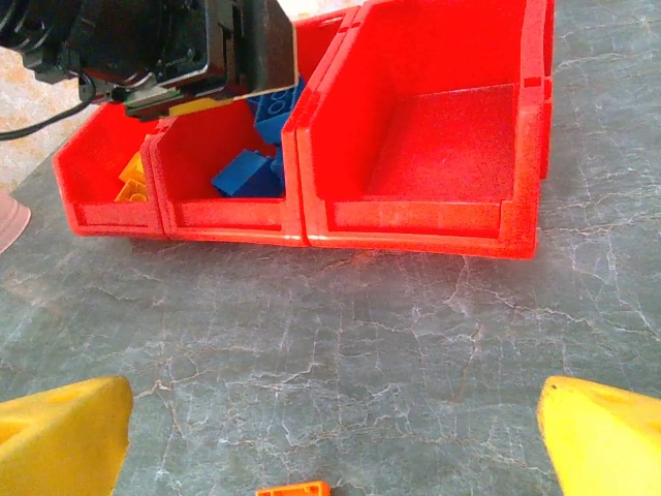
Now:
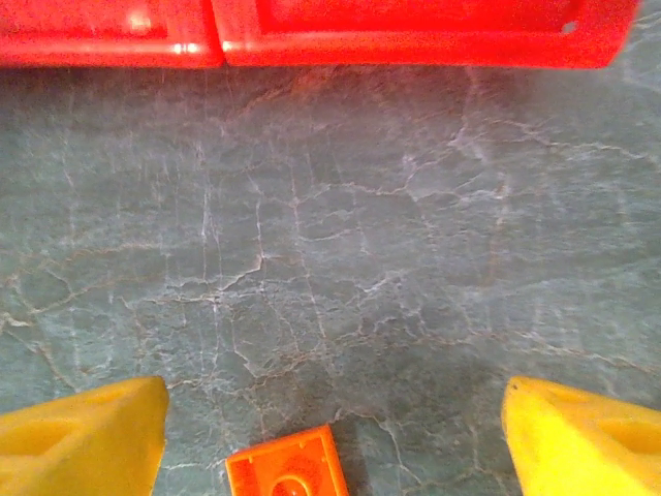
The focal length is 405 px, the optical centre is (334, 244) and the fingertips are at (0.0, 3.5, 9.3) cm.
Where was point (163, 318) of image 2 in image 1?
[244, 396]
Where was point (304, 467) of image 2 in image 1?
out of view
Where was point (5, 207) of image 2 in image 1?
[176, 317]
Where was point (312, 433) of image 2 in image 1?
[313, 482]
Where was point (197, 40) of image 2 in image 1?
[297, 233]
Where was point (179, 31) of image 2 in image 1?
[288, 227]
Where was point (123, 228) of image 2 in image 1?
[236, 336]
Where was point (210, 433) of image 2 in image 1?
[253, 481]
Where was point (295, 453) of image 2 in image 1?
[301, 494]
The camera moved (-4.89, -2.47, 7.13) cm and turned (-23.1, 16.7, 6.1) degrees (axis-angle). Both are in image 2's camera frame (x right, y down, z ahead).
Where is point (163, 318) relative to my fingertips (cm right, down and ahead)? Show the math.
Match in image 1: (244, 396)
Lens distortion: small
With the camera's turn undone = (244, 396) rotated by (23.1, -16.7, -6.1) degrees = (128, 247)
Disparity in y = 247 - 318 = -71 px
Pixels from centre = 247 - 244 = 3 px
Depth = (focal length · move down - pixels from centre · move ahead) / disparity = (405 · (-2.47) - 3 · 7.13) / (-71) = (-1000.35 - 21.39) / (-71) = -1021.74 / (-71) = 14.4 cm
Right of the camera = (x - centre x) · depth / focal length = (163 - 334) · 14.4 / 405 = -6.1 cm
Down from the camera = (y - centre y) · depth / focal length = (318 - 244) · 14.4 / 405 = 2.6 cm
Offset = (right, down, depth) - fingertips = (-6.1, 2.6, 14.4) - (0.0, 3.5, 9.3) = (-6.1, -0.9, 5.1) cm
Would the fingertips close on that exact spot? no
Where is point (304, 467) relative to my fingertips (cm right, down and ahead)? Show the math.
Match in image 1: out of view, so can't triangulate
Estimated depth ≈ 12.0 cm
Right of the camera = (x - centre x) · depth / focal length = (304 - 334) · 12.0 / 405 = -0.9 cm
Down from the camera = (y - centre y) · depth / focal length = (467 - 244) · 12.0 / 405 = 6.6 cm
Offset = (right, down, depth) - fingertips = (-0.9, 6.6, 12.0) - (0.0, 3.5, 9.3) = (-0.9, 3.1, 2.7) cm
Would the fingertips close on that exact spot? no
